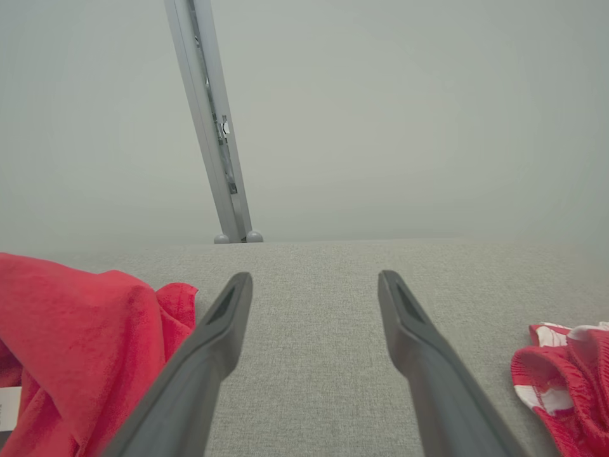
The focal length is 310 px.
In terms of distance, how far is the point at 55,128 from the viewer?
67.5 cm

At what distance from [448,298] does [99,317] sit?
0.968 feet

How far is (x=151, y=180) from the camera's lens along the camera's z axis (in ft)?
2.334

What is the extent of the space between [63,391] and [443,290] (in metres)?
0.315

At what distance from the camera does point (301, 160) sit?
26.42 inches

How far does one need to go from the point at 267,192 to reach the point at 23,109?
53.0 centimetres

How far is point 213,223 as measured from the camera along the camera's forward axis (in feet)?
2.467

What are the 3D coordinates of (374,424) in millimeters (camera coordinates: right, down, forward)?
(45, 128, 194)

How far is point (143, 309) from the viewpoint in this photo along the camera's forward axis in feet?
0.735

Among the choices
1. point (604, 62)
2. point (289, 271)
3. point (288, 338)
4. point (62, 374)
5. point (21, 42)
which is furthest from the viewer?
point (21, 42)

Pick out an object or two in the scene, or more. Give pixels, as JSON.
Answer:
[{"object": "garment", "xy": [45, 331]}]

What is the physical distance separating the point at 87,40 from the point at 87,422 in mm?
682

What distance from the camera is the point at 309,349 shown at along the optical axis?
253mm

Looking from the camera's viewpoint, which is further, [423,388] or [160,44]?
[160,44]

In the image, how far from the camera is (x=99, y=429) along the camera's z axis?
0.544ft

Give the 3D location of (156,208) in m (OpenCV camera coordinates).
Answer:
(-0.347, -0.046, 0.743)

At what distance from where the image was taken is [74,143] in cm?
68.7

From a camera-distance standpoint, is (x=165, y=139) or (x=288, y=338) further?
(x=165, y=139)
